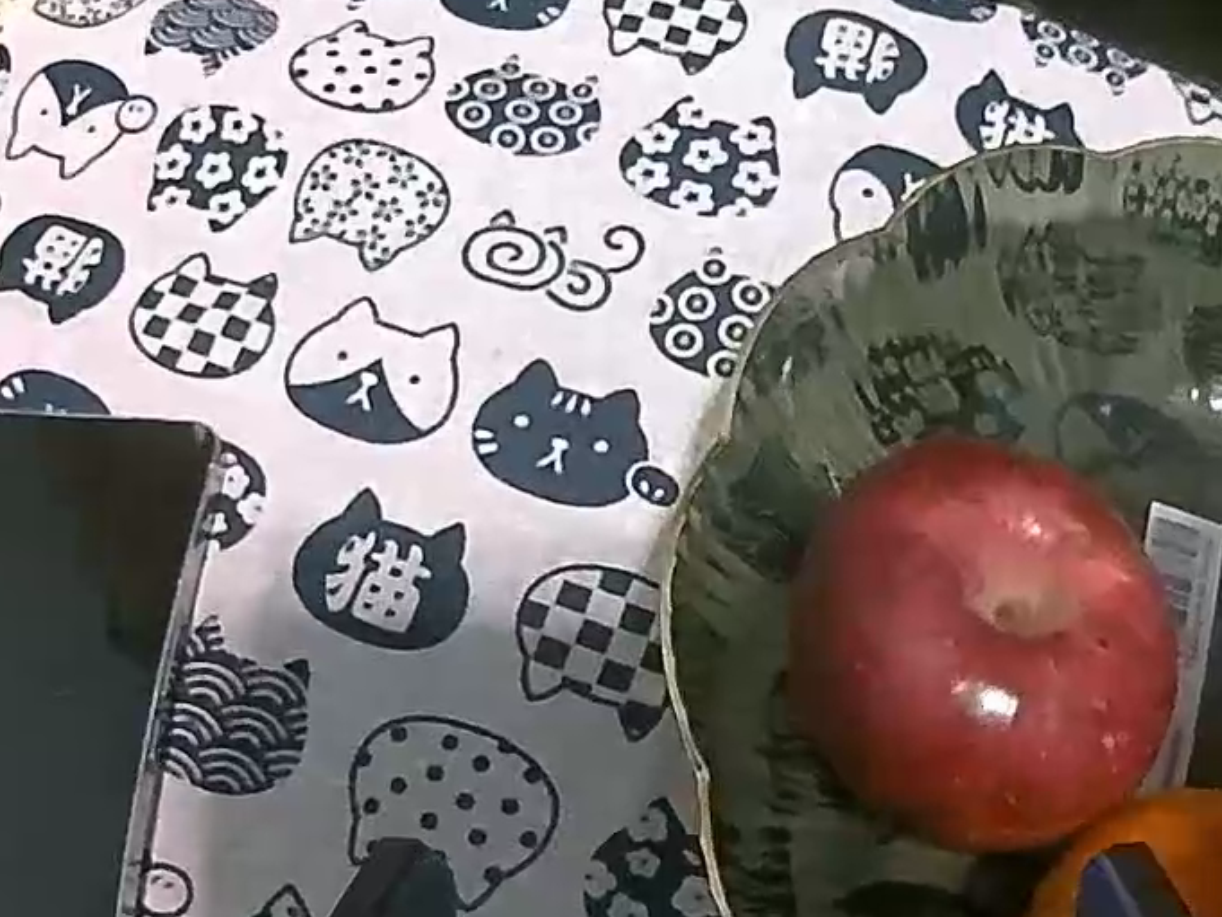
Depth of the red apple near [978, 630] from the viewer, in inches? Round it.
Looks like 7 inches.

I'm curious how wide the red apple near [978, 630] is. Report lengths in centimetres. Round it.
It's about 7 centimetres across.

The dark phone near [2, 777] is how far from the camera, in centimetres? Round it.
18 centimetres or so.

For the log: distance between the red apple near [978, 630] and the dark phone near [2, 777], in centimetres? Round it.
Close to 19 centimetres.

